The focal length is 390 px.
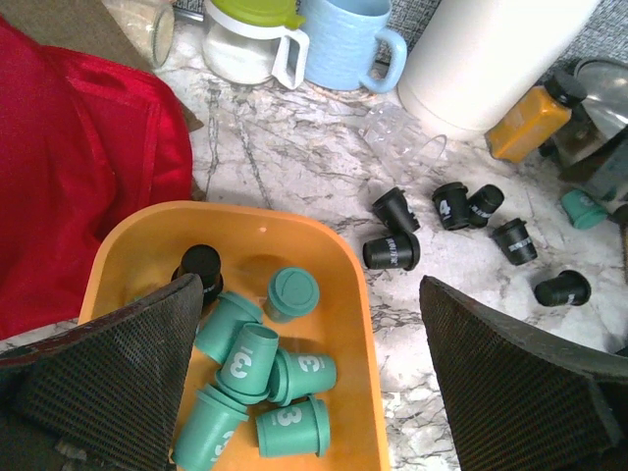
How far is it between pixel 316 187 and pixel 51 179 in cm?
21.1

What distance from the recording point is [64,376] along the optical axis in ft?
0.228

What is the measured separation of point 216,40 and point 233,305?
278mm

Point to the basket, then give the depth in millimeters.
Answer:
[369,363], 228 millimeters

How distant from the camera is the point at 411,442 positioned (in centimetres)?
27.9

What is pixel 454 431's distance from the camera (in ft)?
0.374

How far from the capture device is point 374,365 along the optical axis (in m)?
0.228

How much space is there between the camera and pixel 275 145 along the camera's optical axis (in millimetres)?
378

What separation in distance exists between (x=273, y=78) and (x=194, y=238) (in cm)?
23.8

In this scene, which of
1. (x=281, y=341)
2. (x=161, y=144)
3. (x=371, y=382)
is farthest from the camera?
(x=161, y=144)

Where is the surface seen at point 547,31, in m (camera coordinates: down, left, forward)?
(-0.189, -0.216, 0.351)

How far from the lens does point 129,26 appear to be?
33.5 centimetres

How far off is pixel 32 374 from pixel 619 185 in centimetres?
44.5

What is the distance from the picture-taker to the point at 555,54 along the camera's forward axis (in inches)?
15.14

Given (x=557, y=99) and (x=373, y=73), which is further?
(x=373, y=73)

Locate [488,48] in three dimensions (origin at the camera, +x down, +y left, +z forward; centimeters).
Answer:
(-18.3, -17.0, 37.0)

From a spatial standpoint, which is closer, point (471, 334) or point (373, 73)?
point (471, 334)

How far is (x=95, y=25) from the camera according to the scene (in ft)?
0.997
